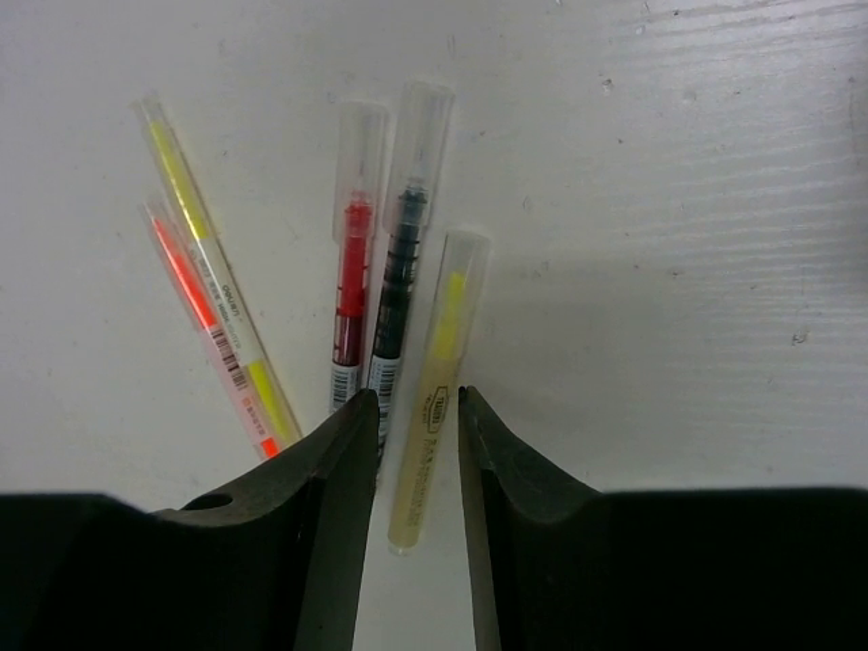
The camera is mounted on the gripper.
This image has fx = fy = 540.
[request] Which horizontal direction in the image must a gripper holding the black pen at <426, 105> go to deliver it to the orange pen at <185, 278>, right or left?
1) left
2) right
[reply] 1)
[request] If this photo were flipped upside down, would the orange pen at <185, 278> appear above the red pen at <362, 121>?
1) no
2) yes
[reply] 2)
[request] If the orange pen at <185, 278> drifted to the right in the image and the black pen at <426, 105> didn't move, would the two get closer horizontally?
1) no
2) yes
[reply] 2)
